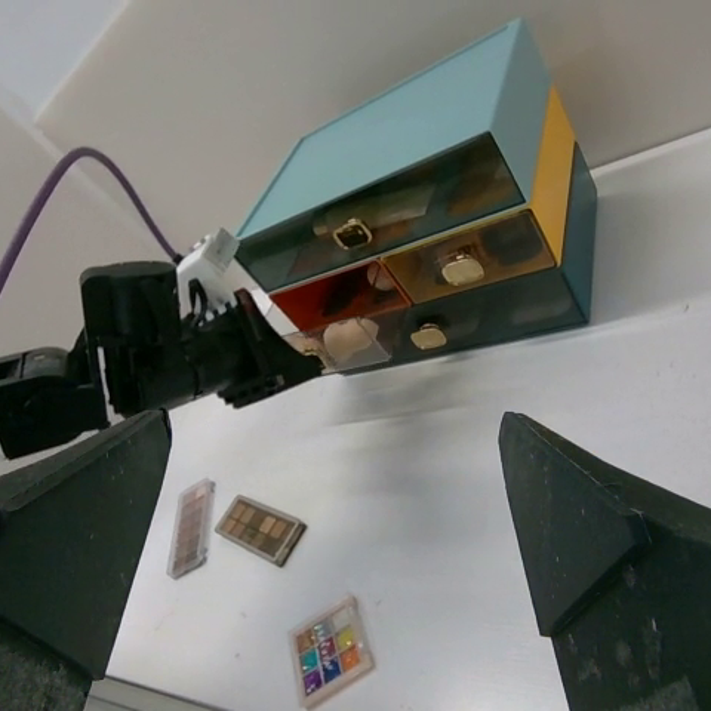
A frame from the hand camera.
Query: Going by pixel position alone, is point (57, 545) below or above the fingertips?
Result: Below.
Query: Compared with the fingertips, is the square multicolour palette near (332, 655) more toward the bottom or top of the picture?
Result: Bottom.
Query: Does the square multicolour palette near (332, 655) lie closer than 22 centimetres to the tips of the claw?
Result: No.
